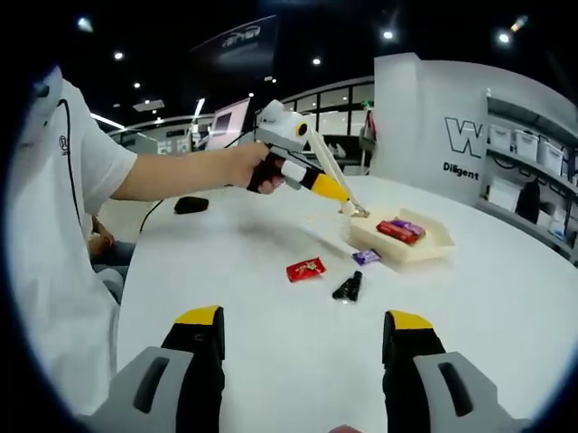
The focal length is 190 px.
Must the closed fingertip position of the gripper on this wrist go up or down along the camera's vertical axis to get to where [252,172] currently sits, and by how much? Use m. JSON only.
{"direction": "up", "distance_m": 0.142}

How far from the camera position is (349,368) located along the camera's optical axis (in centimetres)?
11.9

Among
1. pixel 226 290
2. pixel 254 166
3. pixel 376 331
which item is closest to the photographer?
pixel 376 331

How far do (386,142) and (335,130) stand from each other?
5.721ft

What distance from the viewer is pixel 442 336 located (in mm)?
131

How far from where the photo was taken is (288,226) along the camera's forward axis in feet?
1.23

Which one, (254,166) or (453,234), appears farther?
(453,234)

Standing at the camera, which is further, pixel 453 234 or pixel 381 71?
pixel 381 71

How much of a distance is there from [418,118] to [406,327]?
2.69 m

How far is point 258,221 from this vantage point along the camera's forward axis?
0.39 metres

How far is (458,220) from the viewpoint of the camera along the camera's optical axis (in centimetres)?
46.2

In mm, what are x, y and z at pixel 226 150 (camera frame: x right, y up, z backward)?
(-126, 128, -292)

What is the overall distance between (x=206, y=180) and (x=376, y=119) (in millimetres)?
2754

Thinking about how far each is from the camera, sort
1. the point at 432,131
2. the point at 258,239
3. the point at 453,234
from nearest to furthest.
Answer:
the point at 258,239
the point at 453,234
the point at 432,131

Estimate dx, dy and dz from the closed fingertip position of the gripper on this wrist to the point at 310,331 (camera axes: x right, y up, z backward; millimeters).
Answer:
(-2, -44, -30)

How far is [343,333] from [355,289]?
0.185ft

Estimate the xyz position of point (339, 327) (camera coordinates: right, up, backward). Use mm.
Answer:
(38, -98, -163)

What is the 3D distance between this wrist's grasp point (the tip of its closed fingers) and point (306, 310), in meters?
0.06

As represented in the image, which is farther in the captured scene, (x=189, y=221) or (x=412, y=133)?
(x=412, y=133)

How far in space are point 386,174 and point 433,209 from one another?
2093mm

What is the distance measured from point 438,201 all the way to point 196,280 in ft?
2.92

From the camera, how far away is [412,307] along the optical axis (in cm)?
17.8

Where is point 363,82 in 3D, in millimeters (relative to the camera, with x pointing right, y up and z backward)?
(1201, 2702, -2720)

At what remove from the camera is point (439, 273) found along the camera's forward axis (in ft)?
0.76

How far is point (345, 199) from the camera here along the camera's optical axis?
0.24 m

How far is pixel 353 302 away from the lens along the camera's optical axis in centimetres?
19.3

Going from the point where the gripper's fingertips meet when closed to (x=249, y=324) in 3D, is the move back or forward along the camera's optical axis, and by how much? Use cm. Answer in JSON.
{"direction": "forward", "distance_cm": 3.4}
